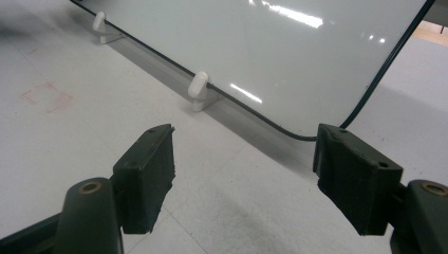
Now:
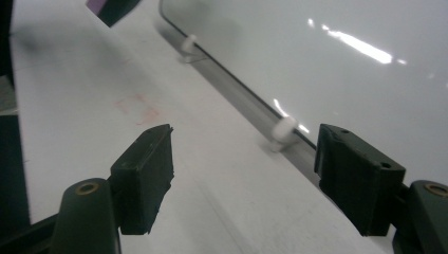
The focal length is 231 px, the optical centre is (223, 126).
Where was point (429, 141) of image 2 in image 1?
[317, 65]
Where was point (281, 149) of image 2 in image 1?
[203, 108]
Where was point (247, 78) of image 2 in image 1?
[159, 45]
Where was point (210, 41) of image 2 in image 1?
[120, 15]
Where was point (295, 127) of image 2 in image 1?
[207, 81]
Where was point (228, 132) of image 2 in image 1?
[149, 102]
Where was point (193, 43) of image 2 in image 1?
[104, 21]
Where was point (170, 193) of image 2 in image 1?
[88, 170]
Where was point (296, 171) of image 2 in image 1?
[219, 126]
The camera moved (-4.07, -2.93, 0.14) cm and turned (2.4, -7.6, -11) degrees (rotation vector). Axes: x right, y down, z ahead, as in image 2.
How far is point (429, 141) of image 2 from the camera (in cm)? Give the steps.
Same point in image 1: (317, 65)
Lens distortion: small
Corrected for the turn = (317, 65) rotated by (-2.4, 7.6, 11) degrees = (364, 95)
Shift in x = 364 - 429 = -65 px
Pixels from centre = 364 - 223 = 141 px
Depth = (focal length · move right - pixels from centre · move ahead) / shift = (231 · (-4.07) - 141 · 0.14) / (-65) = (-940.17 - 19.74) / (-65) = -959.91 / (-65) = 14.8 cm
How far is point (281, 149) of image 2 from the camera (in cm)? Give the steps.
Same point in image 1: (203, 108)
Lens distortion: small
Corrected for the turn = (203, 108) rotated by (-2.4, 7.6, 11) degrees = (236, 117)
Shift in x = 236 - 281 = -45 px
Pixels from centre = 236 - 223 = 13 px
Depth = (focal length · move right - pixels from centre · move ahead) / shift = (231 · (-4.07) - 13 · 0.14) / (-45) = (-940.17 - 1.82) / (-45) = -941.99 / (-45) = 20.9 cm
